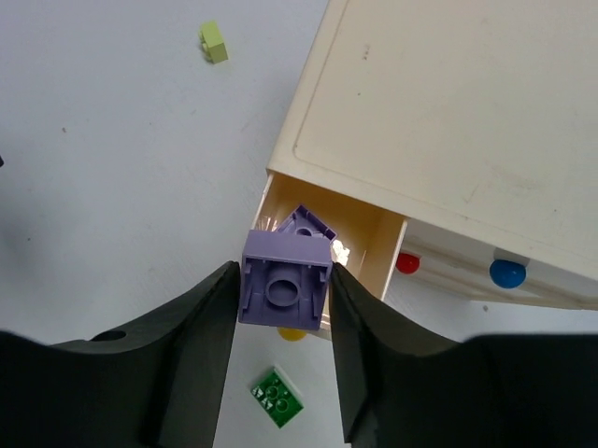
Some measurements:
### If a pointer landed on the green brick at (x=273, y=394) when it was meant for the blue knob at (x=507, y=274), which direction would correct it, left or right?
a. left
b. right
b

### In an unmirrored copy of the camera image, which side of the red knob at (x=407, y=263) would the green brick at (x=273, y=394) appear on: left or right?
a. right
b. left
b

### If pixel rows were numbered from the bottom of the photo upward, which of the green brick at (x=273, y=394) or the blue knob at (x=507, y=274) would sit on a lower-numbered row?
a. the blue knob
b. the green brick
b

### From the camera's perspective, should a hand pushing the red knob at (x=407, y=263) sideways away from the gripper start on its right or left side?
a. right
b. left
b

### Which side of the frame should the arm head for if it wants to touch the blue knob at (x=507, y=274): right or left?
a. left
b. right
b

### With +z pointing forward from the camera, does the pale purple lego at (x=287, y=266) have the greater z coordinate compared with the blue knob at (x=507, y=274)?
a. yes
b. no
b

